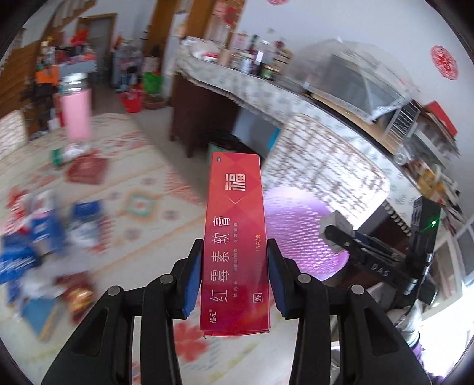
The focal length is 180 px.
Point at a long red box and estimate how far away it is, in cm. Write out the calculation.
Location: (235, 236)
Edge pixels: (204, 244), (266, 244)
Size in the image = 266 − 204 = 62 px
Real size ≈ 3.9 cm
Depth = focal length × real size ÷ size in the image = 180 × 3.9 ÷ 62 = 11.3 cm
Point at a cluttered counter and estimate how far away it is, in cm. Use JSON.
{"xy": [261, 86], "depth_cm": 85.8}
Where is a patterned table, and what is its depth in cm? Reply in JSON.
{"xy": [142, 190], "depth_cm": 29.7}
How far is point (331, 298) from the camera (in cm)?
6.3
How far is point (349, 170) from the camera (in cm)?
48.5
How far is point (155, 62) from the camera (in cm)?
246.1
